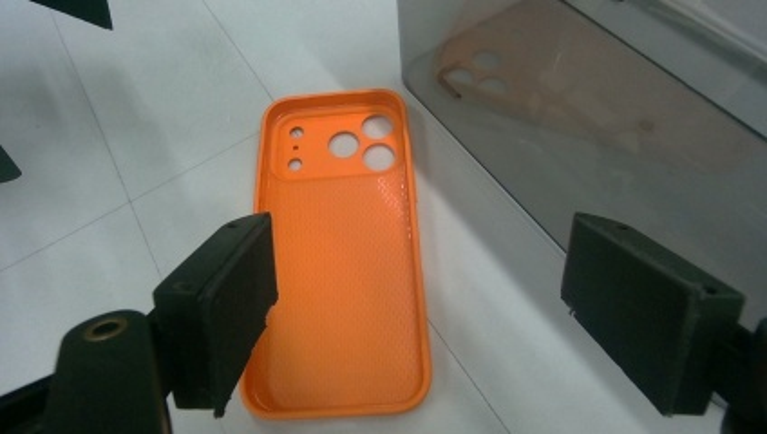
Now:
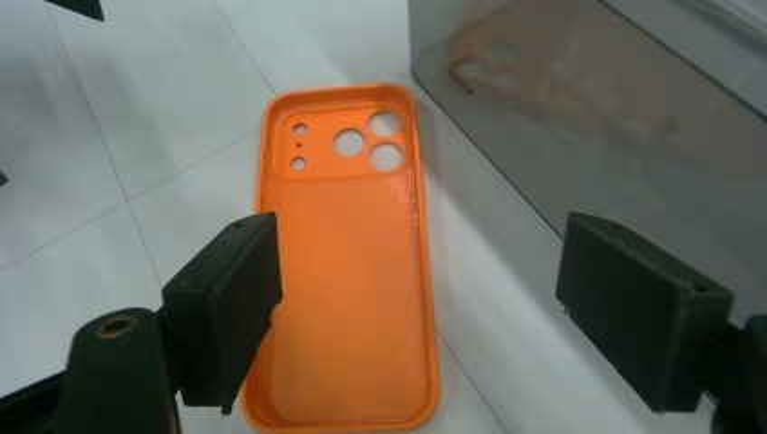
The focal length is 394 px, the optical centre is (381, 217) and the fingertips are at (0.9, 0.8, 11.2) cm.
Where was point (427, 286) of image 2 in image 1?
[418, 279]
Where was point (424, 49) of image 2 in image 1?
[414, 58]
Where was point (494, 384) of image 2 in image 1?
[484, 369]
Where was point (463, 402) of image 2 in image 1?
[454, 385]
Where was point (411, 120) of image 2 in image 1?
[402, 123]
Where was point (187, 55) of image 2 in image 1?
[189, 64]
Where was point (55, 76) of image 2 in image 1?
[60, 85]
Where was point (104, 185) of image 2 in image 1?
[107, 187]
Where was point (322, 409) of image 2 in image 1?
[319, 396]
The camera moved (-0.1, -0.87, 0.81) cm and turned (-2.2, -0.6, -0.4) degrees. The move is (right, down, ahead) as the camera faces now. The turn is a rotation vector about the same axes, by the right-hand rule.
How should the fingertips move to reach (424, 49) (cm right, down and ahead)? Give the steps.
Same point in image 1: (414, 58)
Lens distortion: small
With the camera's turn undone = (414, 58) rotated by (2.2, 0.6, 0.4) degrees = (420, 40)
Disparity in y = 40 - 49 = -9 px, too small to triangulate
Depth by eye ~ 20.8 cm
Right of the camera = (x - centre x) * depth / focal length = (424 - 381) * 20.8 / 394 = 2.3 cm
Down from the camera = (y - centre y) * depth / focal length = (49 - 217) * 20.8 / 394 = -8.9 cm
Offset = (right, down, depth) - fingertips = (2.3, -8.9, 20.8) - (0.9, 0.8, 11.2) = (1.4, -9.7, 9.6) cm
Between the fingers? no
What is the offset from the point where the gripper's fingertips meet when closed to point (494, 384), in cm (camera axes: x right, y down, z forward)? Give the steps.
Same point in image 1: (484, 369)
Lens distortion: small
With the camera's turn undone = (484, 369) rotated by (2.2, 0.6, 0.4) degrees = (486, 353)
Disparity in y = 353 - 384 = -31 px
Pixels from centre = 353 - 217 = 136 px
Depth = (focal length * move down - pixels from centre * move ahead) / disparity = (394 * (-0.87) - 136 * 0.81) / (-31) = (-342.78 - 110.16) / (-31) = -452.94 / (-31) = 14.6 cm
Right of the camera = (x - centre x) * depth / focal length = (494 - 381) * 14.6 / 394 = 4.2 cm
Down from the camera = (y - centre y) * depth / focal length = (384 - 217) * 14.6 / 394 = 6.2 cm
Offset = (right, down, depth) - fingertips = (4.2, 6.2, 14.6) - (0.9, 0.8, 11.2) = (3.3, 5.4, 3.4) cm
Between the fingers? no
